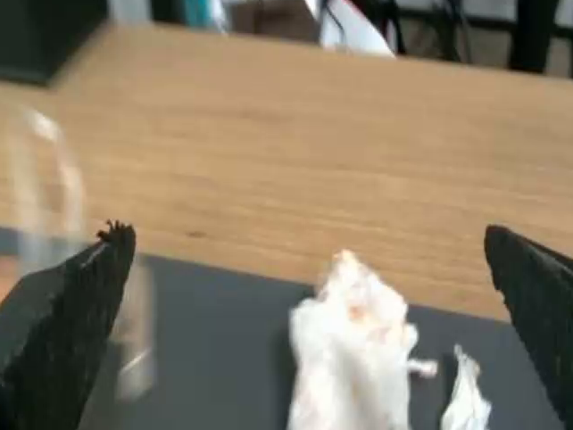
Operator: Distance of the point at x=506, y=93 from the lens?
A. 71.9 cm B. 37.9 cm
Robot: B
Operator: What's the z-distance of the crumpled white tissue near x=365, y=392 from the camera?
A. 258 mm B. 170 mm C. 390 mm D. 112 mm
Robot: B
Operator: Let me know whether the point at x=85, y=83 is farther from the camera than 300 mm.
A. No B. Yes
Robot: B
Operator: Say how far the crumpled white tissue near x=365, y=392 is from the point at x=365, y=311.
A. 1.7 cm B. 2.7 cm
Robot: B
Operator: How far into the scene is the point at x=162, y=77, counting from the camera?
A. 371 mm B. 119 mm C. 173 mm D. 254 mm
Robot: A
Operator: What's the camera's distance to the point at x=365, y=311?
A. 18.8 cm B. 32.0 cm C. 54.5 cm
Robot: A
